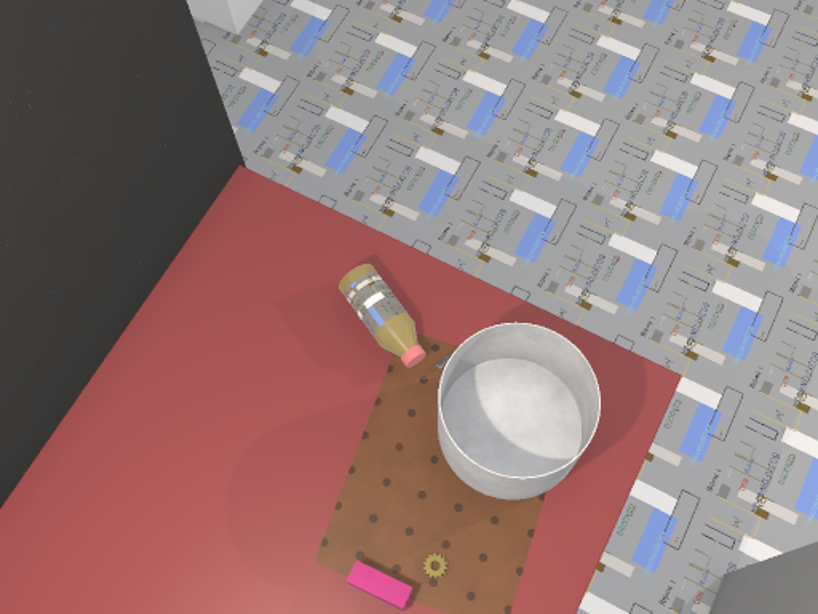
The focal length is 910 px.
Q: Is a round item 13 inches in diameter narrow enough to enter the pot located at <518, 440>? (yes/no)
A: no
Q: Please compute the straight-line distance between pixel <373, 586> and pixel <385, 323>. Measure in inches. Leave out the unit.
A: 12
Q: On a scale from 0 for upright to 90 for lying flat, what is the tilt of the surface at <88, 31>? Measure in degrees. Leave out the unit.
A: 0
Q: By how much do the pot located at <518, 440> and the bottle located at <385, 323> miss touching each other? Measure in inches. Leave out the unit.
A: 2
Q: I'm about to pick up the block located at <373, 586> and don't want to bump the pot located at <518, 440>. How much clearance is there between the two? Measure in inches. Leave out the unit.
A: 6
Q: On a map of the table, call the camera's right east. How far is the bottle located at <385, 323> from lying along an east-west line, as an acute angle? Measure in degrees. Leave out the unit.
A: 56
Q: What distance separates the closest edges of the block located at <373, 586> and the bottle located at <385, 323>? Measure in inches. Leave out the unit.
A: 10
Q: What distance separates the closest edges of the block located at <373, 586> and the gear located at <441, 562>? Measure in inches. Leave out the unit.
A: 1
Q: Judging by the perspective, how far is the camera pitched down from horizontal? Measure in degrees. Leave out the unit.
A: 68
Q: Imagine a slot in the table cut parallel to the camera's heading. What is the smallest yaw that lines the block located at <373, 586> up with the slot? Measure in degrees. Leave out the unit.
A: 62
